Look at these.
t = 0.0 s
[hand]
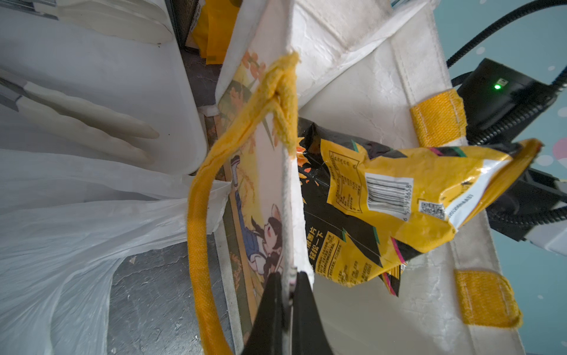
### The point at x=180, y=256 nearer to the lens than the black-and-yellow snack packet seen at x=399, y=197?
No

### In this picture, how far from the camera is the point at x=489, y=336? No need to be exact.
15 cm or so.

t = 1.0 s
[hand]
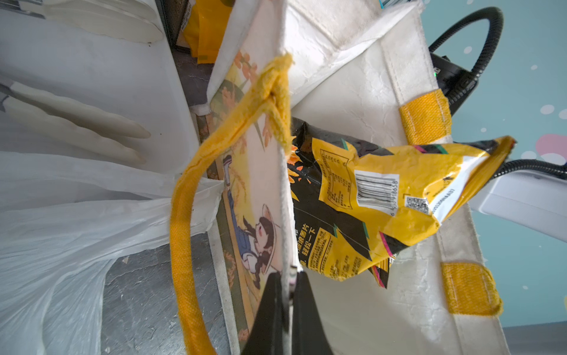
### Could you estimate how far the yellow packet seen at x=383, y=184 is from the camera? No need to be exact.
About 14 cm.

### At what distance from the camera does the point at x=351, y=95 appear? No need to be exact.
Roughly 19 cm from the viewpoint.

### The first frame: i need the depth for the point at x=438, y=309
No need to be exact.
18 cm, roughly.

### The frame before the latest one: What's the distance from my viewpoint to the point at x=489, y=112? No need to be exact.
I'd say 18 cm.

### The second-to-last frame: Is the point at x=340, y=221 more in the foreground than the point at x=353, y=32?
No

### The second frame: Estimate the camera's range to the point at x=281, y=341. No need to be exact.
The camera is 6 cm from the point at x=281, y=341.

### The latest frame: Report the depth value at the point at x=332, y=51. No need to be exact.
Roughly 16 cm from the viewpoint.

